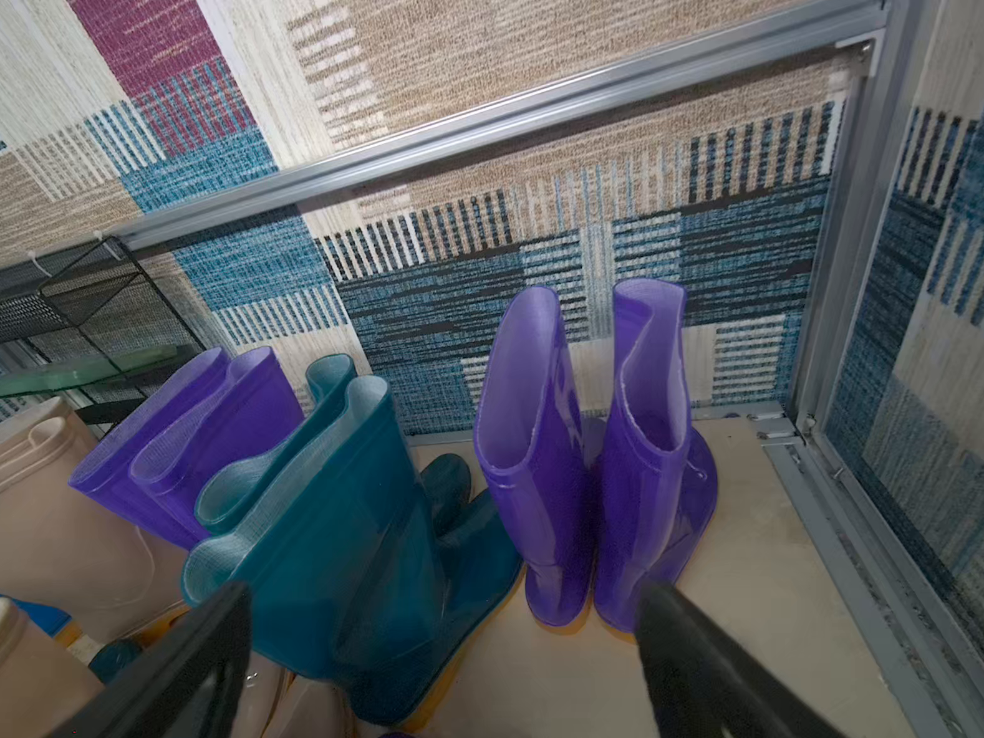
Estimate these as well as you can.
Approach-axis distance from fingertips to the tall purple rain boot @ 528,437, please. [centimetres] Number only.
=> 14.2
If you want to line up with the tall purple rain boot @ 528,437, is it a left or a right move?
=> right
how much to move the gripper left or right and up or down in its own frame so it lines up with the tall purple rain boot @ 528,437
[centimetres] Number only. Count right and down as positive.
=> (4.7, 5.5)
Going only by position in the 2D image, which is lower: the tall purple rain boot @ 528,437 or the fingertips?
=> the fingertips
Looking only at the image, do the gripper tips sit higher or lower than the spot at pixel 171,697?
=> higher
